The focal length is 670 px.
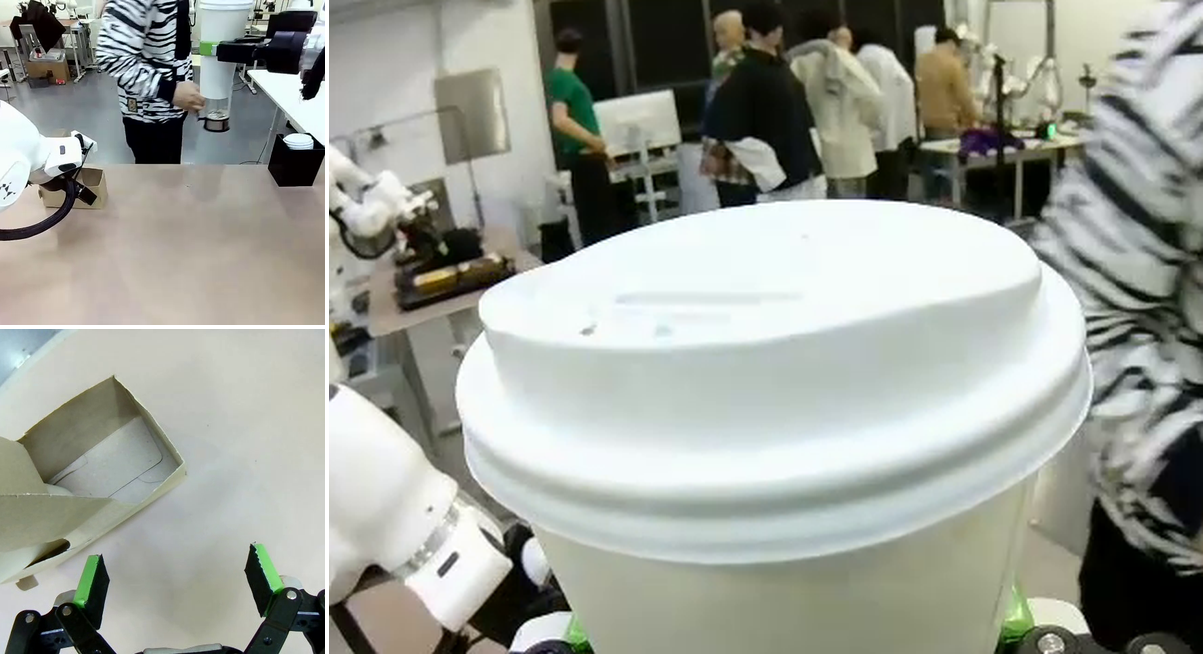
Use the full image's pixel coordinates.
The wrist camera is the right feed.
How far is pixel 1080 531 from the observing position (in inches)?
77.97

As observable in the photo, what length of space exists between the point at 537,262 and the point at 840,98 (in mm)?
1835

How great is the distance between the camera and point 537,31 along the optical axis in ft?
18.906

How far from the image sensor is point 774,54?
297.1 cm

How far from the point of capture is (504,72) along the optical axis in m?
5.733

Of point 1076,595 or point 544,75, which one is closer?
point 1076,595

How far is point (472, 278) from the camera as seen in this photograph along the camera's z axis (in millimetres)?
1994

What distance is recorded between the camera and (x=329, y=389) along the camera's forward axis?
1.321 ft

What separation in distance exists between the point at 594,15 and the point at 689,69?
114.3 cm

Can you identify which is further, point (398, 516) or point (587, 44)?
point (587, 44)

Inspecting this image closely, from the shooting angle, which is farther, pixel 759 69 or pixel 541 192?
pixel 541 192

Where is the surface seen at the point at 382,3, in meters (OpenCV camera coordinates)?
(-3.407, -2.988, 4.882)

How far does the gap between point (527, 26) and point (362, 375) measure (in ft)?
16.587

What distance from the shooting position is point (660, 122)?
4.997 meters

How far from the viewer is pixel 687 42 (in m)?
6.511

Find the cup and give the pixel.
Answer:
(779,476)

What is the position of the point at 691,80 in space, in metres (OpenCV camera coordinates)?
(-0.765, -2.564, 6.654)

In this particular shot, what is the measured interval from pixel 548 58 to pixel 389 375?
5.017 meters
